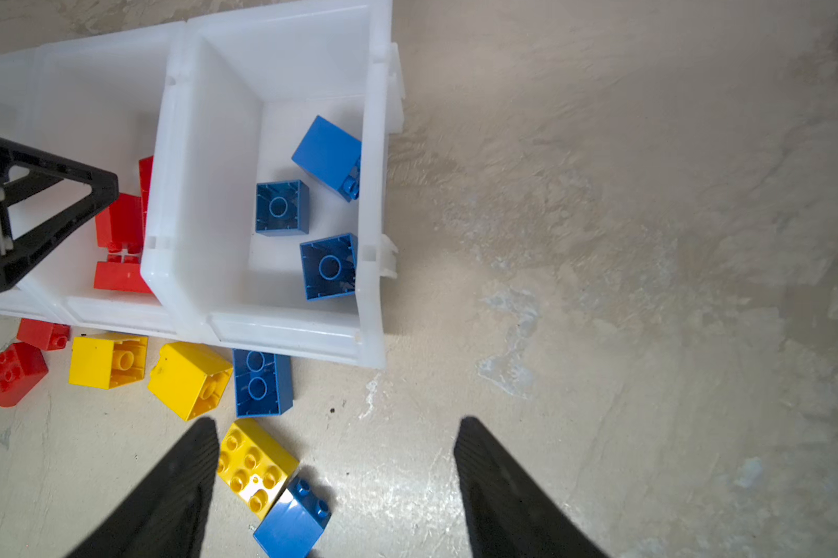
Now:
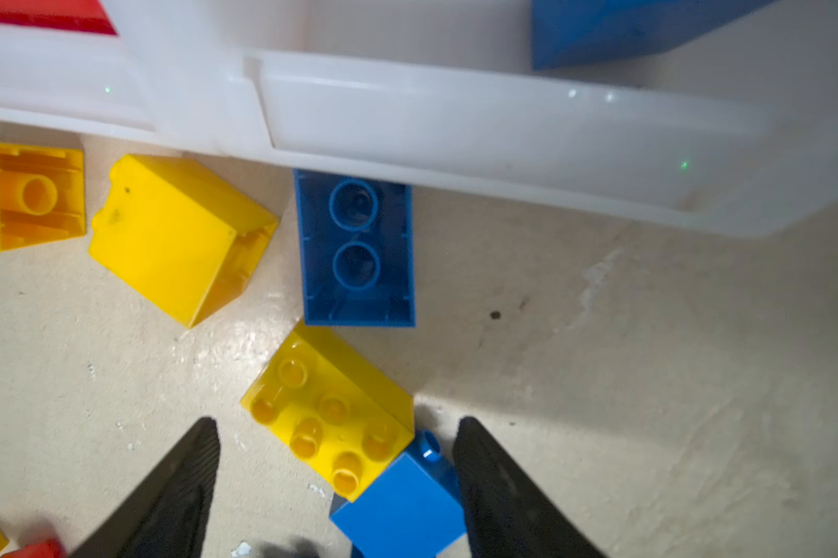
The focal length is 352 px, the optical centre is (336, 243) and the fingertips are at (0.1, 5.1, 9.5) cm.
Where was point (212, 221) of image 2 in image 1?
[197, 370]
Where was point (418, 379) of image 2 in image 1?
[302, 449]
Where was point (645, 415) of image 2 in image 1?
[407, 462]
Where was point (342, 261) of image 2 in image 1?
[252, 386]
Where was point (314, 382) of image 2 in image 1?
[241, 448]
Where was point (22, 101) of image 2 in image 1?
[128, 324]
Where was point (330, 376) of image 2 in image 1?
[248, 445]
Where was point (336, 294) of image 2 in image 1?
[250, 402]
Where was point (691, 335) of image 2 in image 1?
[417, 415]
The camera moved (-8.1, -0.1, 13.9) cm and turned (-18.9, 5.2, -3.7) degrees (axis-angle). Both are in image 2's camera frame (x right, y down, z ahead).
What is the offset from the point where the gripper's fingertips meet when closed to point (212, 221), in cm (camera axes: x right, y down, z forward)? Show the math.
Same point in image 1: (197, 370)
Lens distortion: small
Without the rotation = (197, 370) rotated by (18.9, -5.2, 3.7) degrees = (164, 241)
Parallax in x = 164 − 212 = -48 px
Pixels from centre = 164 − 336 = -172 px
Depth = (focal length × move right − pixels from centre × move ahead) ÷ parallax = (352 × (-8.1) − (-172) × 13.9) ÷ (-48) = (-2851.2 − (-2390.8)) ÷ (-48) = -460.4 ÷ (-48) = 9.6 cm
Right of the camera = (x − centre x) × depth ÷ focal length = (212 − 336) × 9.6 ÷ 352 = -3.4 cm
Down from the camera = (y − centre y) × depth ÷ focal length = (221 − 243) × 9.6 ÷ 352 = -0.6 cm
Offset = (right, down, depth) − fingertips = (-3.4, -0.6, 9.6) − (0.1, 5.1, 9.5) = (-3.5, -5.7, 0.1) cm
Between the fingers? no
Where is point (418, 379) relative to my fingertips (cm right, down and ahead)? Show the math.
Same point in image 1: (302, 449)
Lens distortion: small
Without the rotation = (302, 449) rotated by (18.9, -5.2, 3.7) degrees = (267, 313)
Parallax in x = 267 − 418 = -151 px
Pixels from centre = 267 − 336 = -69 px
Depth = (focal length × move right − pixels from centre × move ahead) ÷ parallax = (352 × (-8.1) − (-69) × 13.9) ÷ (-151) = (-2851.2 − (-959.1)) ÷ (-151) = -1892.1 ÷ (-151) = 12.5 cm
Right of the camera ≈ 2.9 cm
Down from the camera ≈ 4.5 cm
Offset = (right, down, depth) − fingertips = (2.9, 4.5, 12.5) − (0.1, 5.1, 9.5) = (2.8, -0.6, 3.0) cm
Between the fingers? no
